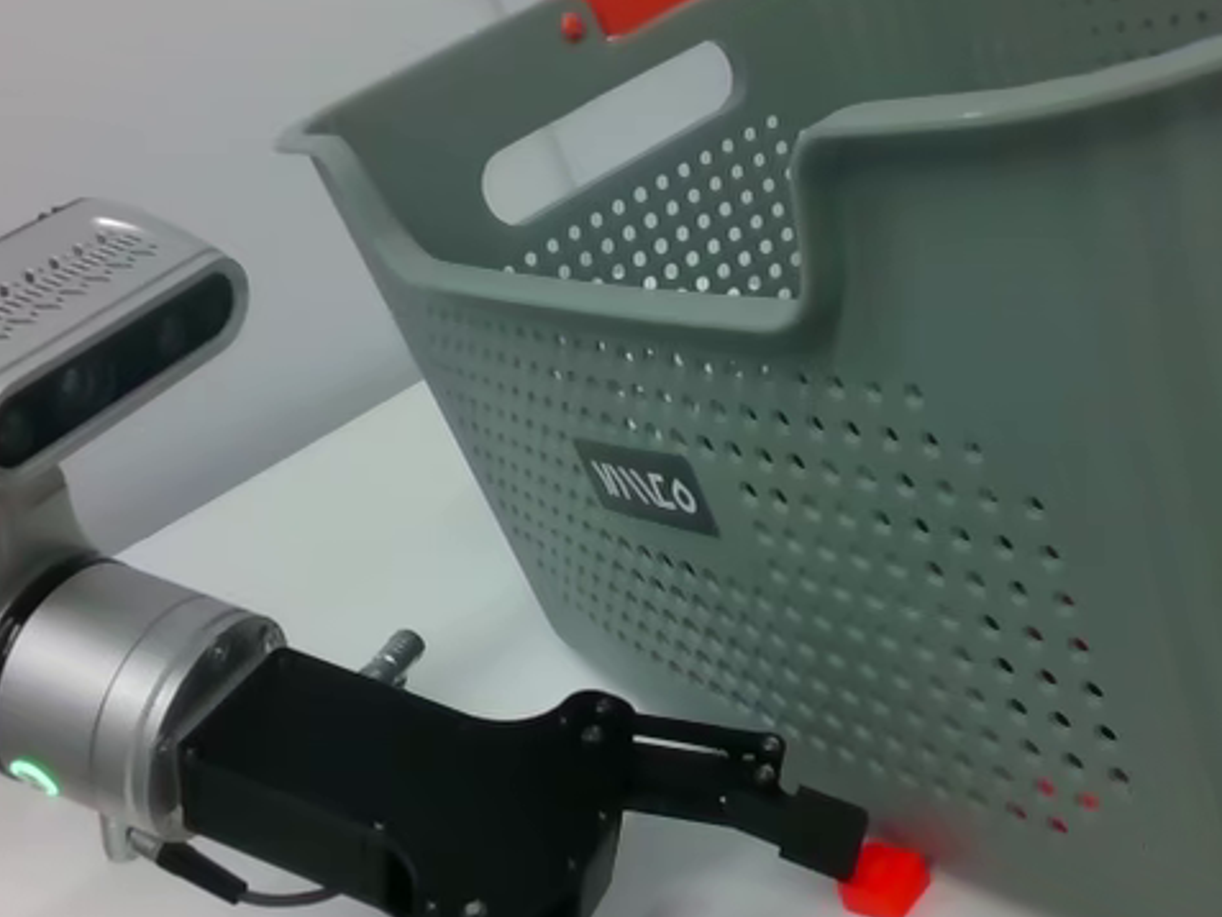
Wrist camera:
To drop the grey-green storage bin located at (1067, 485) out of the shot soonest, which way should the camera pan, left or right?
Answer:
Left.
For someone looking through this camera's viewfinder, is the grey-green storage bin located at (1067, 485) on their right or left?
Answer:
Right.
